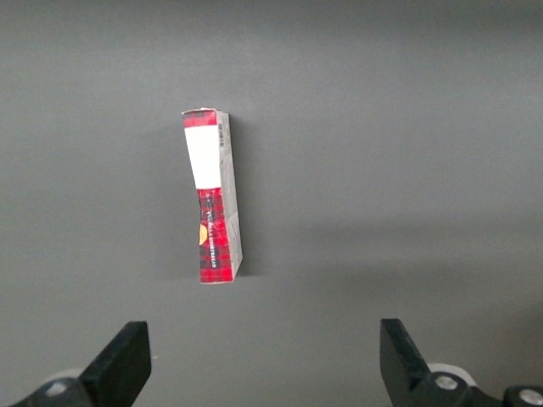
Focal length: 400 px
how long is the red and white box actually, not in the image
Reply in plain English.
About 0.215m.
